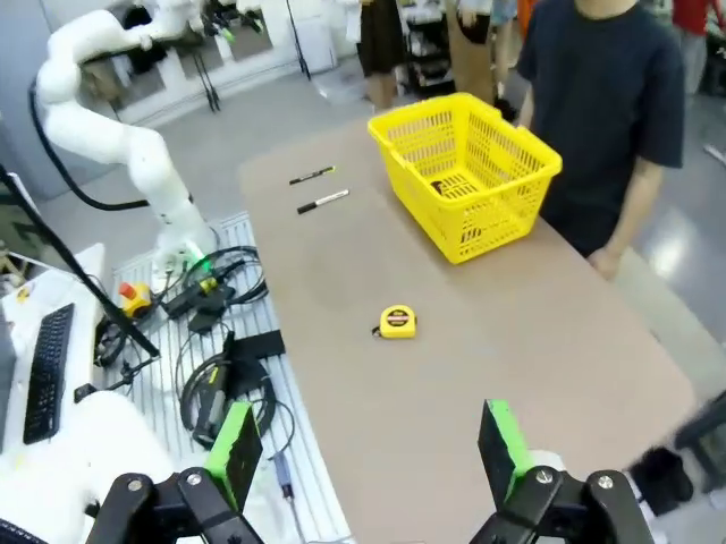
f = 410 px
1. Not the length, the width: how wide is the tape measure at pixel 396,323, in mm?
62 mm
